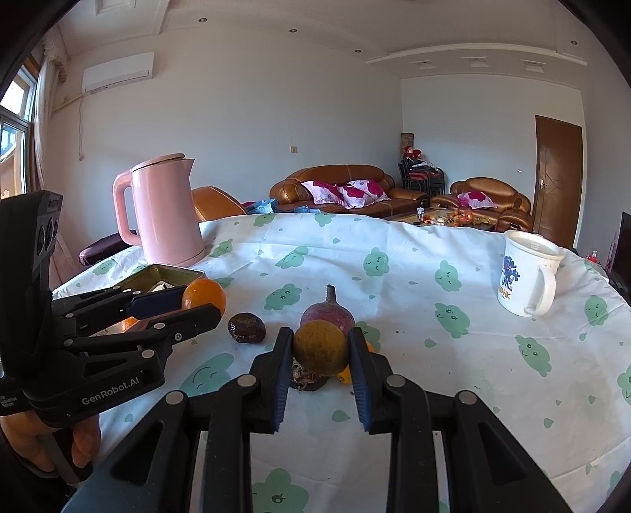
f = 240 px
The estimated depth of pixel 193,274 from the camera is 31 cm.
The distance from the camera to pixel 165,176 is 36 cm.
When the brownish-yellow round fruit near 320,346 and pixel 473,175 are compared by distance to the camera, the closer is the brownish-yellow round fruit near 320,346.
